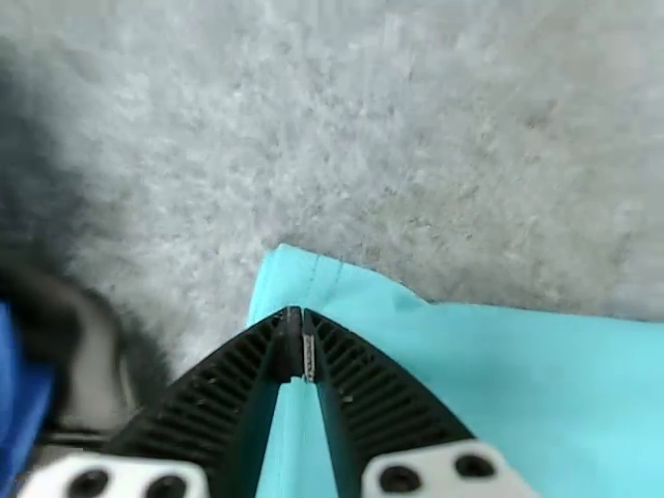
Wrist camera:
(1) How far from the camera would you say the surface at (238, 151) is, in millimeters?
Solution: Somewhere near 131 millimeters.
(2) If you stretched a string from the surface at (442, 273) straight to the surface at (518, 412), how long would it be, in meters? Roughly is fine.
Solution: Somewhere around 0.05 meters.
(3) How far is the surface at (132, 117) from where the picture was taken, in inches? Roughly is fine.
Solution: Somewhere near 5 inches.
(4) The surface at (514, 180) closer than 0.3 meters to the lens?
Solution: Yes
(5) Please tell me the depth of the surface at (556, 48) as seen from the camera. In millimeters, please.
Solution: Roughly 129 millimeters.
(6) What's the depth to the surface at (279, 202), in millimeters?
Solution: Estimated at 135 millimeters.
